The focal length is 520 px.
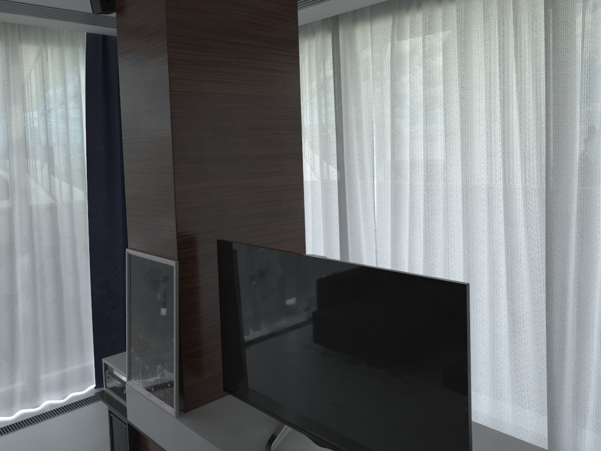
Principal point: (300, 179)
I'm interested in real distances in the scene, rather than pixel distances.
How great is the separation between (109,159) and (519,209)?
2.78 metres

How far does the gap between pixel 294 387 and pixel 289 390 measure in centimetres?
4

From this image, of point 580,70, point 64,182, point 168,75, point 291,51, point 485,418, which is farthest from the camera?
point 64,182

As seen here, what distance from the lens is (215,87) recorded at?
2.44 m

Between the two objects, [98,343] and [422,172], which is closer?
[422,172]

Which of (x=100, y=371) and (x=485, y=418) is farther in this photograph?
(x=100, y=371)

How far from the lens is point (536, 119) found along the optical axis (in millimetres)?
2612

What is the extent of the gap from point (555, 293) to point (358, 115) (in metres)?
1.58

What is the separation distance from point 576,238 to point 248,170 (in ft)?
5.26

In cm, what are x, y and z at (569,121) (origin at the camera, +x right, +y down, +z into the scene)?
(129, -28, 249)

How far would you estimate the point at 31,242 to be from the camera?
3448 millimetres

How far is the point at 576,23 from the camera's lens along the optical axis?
2.44 m

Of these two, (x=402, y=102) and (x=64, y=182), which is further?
(x=64, y=182)

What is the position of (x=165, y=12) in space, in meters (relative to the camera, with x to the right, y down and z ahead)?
(-0.59, -0.73, 2.26)

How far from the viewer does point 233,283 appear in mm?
2274

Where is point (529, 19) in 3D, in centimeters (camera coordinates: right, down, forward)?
(115, -81, 261)

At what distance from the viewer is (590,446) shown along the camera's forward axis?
8.17ft

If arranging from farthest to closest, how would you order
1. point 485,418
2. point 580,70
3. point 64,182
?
point 64,182 → point 485,418 → point 580,70

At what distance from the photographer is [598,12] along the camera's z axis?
92.1 inches

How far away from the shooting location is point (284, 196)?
9.02 ft

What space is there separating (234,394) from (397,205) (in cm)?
151

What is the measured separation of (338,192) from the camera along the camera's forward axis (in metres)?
3.61

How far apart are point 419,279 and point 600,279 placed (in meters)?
1.37
